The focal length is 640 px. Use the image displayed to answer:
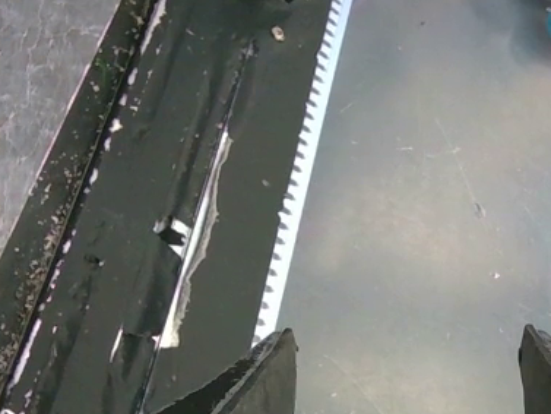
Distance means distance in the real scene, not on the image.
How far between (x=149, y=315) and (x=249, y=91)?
0.16 m

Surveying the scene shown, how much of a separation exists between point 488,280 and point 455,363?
89 millimetres

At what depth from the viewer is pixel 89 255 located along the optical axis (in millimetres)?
354

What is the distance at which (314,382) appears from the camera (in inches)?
15.76

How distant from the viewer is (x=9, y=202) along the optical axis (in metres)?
0.34

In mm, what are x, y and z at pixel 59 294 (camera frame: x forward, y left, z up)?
(341, 104, -45)

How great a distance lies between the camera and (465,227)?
0.52 metres

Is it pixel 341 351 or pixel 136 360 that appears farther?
pixel 341 351

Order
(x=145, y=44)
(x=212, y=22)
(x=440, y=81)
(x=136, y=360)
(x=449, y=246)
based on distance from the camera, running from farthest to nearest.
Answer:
(x=440, y=81) > (x=449, y=246) > (x=212, y=22) > (x=145, y=44) > (x=136, y=360)

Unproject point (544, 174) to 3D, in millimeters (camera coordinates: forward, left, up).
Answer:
(611, -273, 35)

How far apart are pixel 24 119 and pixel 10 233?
6.0 cm

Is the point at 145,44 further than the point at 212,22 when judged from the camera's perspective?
No

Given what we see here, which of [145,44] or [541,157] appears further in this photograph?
[541,157]

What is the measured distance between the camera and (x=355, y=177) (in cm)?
46.8

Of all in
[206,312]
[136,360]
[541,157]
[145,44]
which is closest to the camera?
[136,360]

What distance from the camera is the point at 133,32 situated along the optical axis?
0.41 meters

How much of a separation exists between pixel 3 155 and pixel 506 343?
0.39 metres

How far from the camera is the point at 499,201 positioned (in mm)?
557

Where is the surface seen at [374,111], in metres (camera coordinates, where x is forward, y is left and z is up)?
(0.496, -0.079, 0.074)

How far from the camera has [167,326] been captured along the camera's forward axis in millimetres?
361

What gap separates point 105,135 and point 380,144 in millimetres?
205

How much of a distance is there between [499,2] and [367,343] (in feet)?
1.34

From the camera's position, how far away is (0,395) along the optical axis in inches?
12.43
